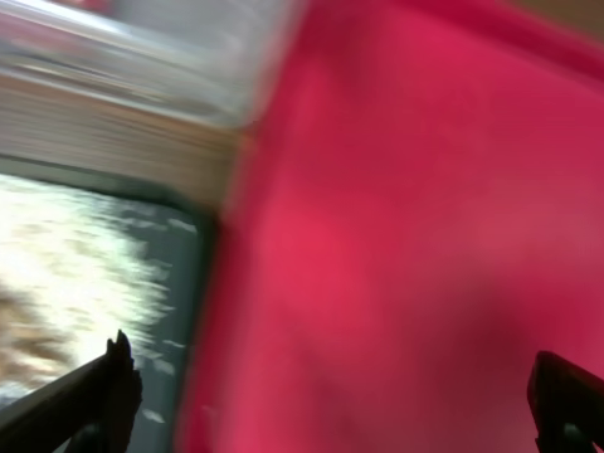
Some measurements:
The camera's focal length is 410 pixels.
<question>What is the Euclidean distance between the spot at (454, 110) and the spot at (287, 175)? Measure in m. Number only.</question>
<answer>0.104</answer>
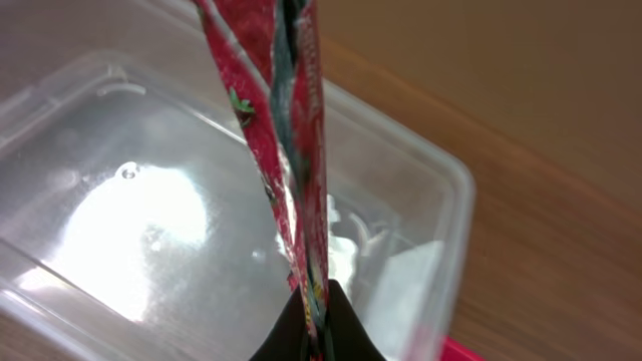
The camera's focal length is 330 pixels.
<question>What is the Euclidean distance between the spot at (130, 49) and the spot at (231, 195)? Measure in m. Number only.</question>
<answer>0.168</answer>
